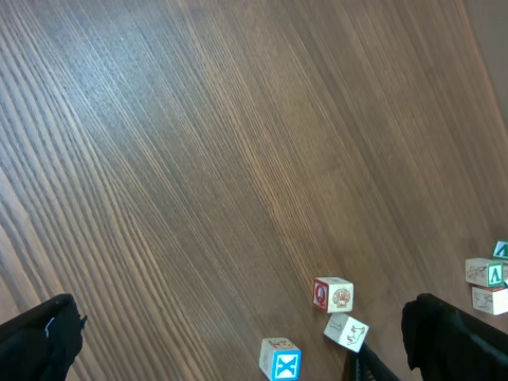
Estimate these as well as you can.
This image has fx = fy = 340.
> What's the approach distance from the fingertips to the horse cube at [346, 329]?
18.5 centimetres
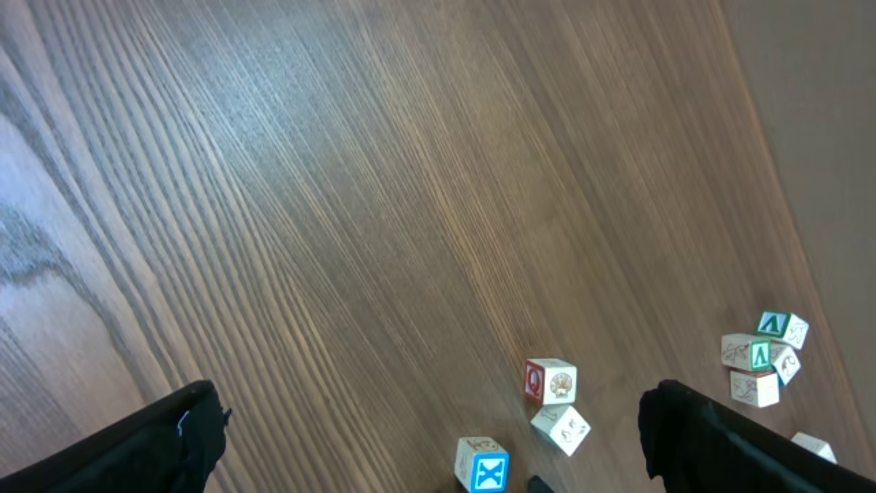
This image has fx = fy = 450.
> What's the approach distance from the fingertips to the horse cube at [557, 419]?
18.9 centimetres
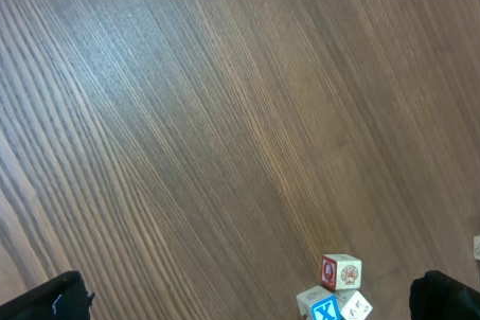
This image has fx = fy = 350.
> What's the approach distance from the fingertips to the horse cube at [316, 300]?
18.0 centimetres
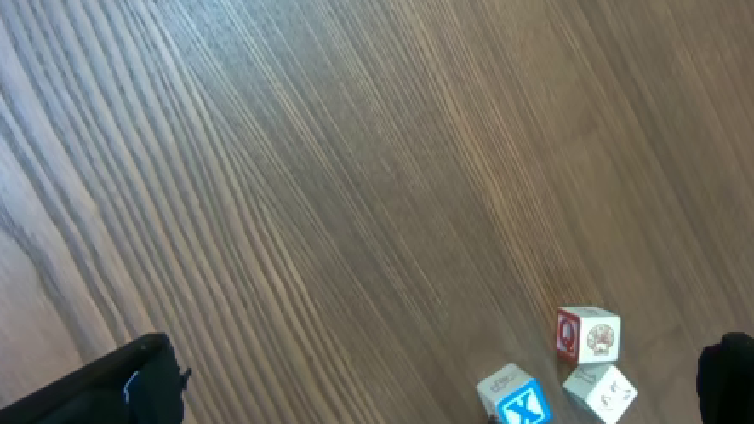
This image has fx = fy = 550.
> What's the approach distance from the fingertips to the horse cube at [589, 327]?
20.0 centimetres
